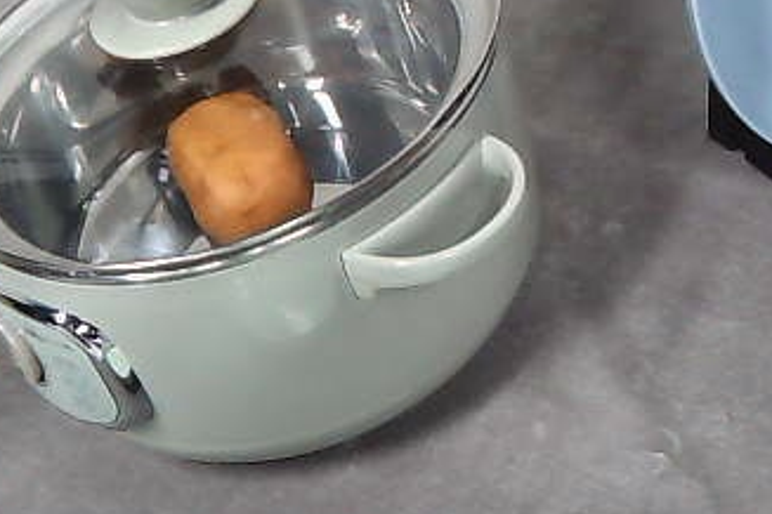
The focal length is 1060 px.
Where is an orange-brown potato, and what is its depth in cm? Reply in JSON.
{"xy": [244, 178], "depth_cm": 45.2}
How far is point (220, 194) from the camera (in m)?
0.454
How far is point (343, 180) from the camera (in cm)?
52.2
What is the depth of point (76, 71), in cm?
48.8
